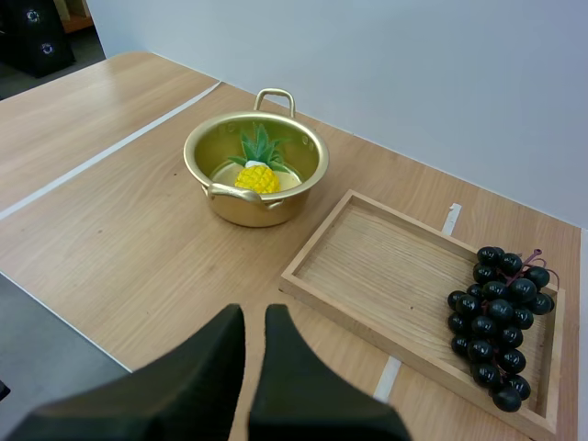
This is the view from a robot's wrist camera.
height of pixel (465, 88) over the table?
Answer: Its height is 12.5 centimetres.
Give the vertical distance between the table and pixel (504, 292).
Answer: It's 5.7 centimetres up.
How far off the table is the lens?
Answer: It's 32.5 centimetres up.
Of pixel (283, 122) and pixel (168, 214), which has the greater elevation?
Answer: Pixel (283, 122) is higher.
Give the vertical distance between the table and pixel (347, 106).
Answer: It's 4.2 centimetres up.
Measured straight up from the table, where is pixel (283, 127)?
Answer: It's 6.1 centimetres up.
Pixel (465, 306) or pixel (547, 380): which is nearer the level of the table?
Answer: Pixel (547, 380) is lower.
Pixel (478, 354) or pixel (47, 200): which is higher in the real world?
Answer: It's pixel (478, 354).
